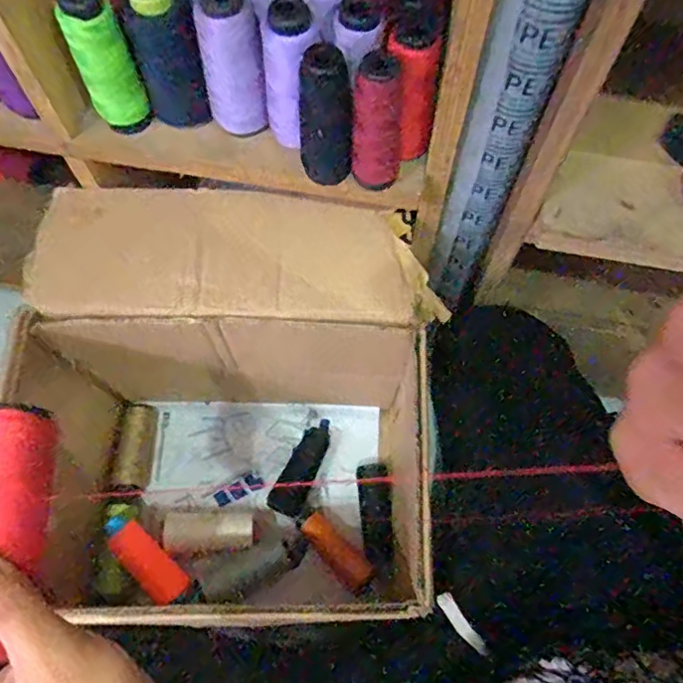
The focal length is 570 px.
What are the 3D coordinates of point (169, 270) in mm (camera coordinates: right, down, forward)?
(-162, -66, 562)

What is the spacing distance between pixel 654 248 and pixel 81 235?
1.761 ft

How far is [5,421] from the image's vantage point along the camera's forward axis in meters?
0.27

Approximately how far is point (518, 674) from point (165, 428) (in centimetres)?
55.0

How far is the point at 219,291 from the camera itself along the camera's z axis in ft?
1.83

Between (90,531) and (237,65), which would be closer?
(237,65)

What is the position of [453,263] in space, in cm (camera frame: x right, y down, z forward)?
(12.3, -8.3, 62.4)

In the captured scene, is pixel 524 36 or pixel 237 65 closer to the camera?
pixel 524 36

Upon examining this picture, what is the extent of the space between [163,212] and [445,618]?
1.489 ft

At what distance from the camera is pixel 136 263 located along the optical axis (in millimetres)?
566

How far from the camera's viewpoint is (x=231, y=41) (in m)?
0.47

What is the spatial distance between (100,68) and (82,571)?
0.49 metres

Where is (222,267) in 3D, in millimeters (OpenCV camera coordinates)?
(-113, -69, 563)

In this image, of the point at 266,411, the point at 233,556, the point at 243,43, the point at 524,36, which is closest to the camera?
the point at 524,36

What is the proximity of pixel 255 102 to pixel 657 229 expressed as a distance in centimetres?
37.2

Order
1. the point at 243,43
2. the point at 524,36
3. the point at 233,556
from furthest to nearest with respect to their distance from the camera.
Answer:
1. the point at 233,556
2. the point at 243,43
3. the point at 524,36

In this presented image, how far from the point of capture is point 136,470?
2.428 feet

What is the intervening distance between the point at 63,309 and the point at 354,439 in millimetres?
392

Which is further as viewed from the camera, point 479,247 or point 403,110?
point 479,247

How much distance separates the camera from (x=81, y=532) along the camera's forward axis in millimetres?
638

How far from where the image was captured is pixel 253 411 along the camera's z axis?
0.79 metres

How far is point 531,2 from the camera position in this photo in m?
0.39

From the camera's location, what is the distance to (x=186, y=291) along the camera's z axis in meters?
0.56
